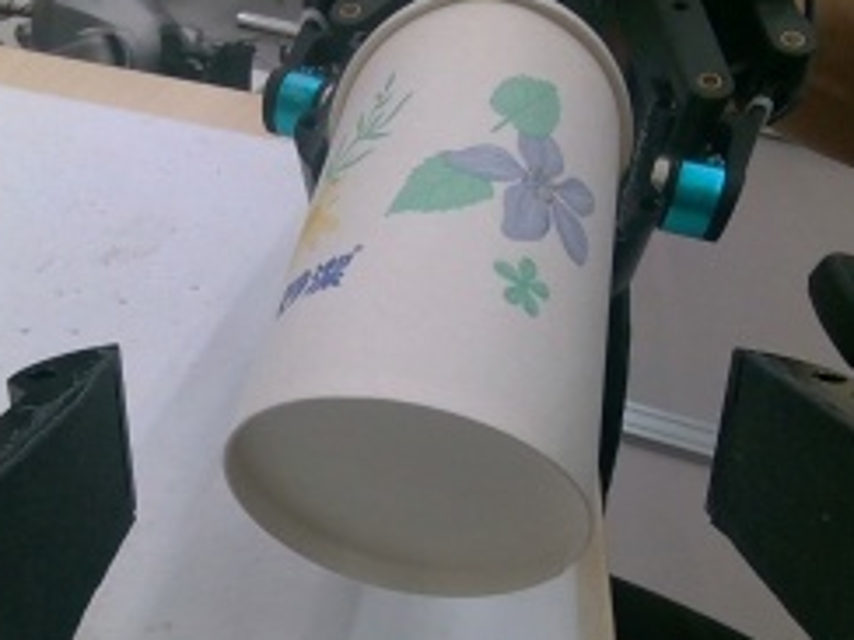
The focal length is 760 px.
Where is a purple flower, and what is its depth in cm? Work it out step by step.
Location: (547, 201)
Endpoints: (499, 148), (586, 257)
Apparent size = sqrt((586 - 499)^2 + (257 - 148)^2) = 139 px
Actual size ≈ 2.1 cm
Distance from the camera = focal length * actual size / apparent size = 760 * 2.1 / 139 = 11.5 cm
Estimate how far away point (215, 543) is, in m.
0.241
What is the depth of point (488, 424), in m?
0.089
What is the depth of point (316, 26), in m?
0.179
